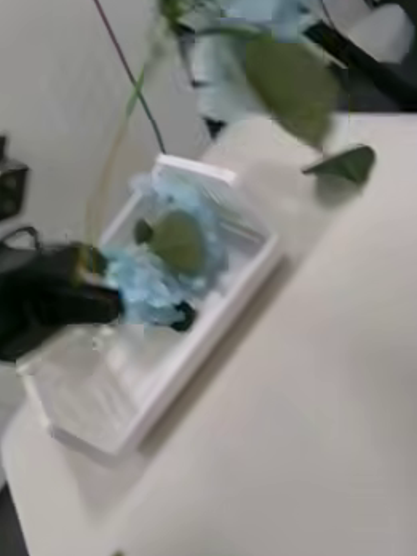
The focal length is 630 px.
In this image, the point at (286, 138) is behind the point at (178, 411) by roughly 0.21 m.
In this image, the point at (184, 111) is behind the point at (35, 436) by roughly 1.41 m.
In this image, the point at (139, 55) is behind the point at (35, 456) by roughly 1.34 m.
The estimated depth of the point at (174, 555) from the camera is 0.61 m.
